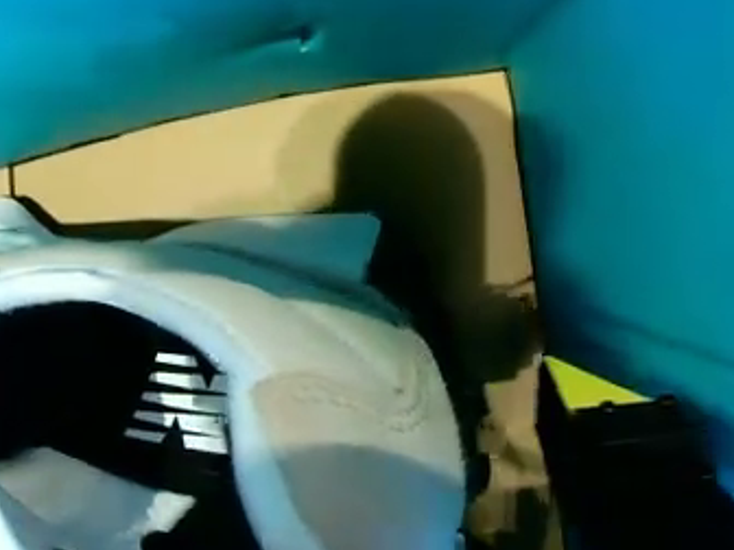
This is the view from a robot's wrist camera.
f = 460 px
(1) Please estimate how far pixel (652, 258) lies from pixel (505, 184).
A: 7.7 centimetres
B: 16.6 centimetres
Solution: A: 7.7 centimetres
(2) Give the depth of pixel (505, 184) relative to the camera.
A: 15.3 centimetres
B: 7.5 centimetres
Solution: A: 15.3 centimetres
(3) Is pixel (138, 14) less than 5 centimetres away from where the picture was taken?
A: No
B: Yes
Solution: A: No
(4) Could you estimate how far pixel (652, 258) is from the camera?
A: 12.6 centimetres
B: 8.3 centimetres
Solution: B: 8.3 centimetres
(5) Give the depth of pixel (99, 184) relative to the camera.
A: 7.1 centimetres
B: 15.4 centimetres
C: 33.6 centimetres
Solution: B: 15.4 centimetres
(6) Relative to the camera, is pixel (431, 112) farther off than pixel (708, 88)?
A: Yes
B: No
Solution: A: Yes
(7) How far away does pixel (160, 166) sit from the point where this was shot?
A: 7.3 centimetres
B: 67.0 centimetres
C: 15.3 centimetres
D: 32.0 centimetres
Solution: C: 15.3 centimetres
(8) Pixel (99, 184) to pixel (160, 166), how far?
A: 29.5 centimetres
B: 2.9 centimetres
C: 6.3 centimetres
D: 13.6 centimetres
Solution: B: 2.9 centimetres
